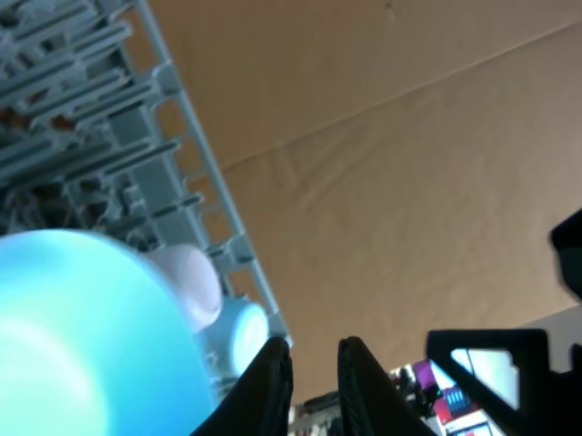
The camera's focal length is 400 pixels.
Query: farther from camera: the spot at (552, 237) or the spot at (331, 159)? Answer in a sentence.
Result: From the camera's viewpoint, the farther of the spot at (552, 237) and the spot at (331, 159) is the spot at (331, 159).
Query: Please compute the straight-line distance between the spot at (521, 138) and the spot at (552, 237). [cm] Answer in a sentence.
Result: Measured point to point, the spot at (521, 138) and the spot at (552, 237) are 36.4 cm apart.
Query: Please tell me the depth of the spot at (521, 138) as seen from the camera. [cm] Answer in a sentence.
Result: The z-distance from the camera to the spot at (521, 138) is 52.9 cm.
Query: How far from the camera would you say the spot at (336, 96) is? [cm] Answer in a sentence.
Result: The distance between the lens and the spot at (336, 96) is 54.9 cm.
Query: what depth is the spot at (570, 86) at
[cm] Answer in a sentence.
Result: Along the camera's viewing axis, the spot at (570, 86) is 50.6 cm out.
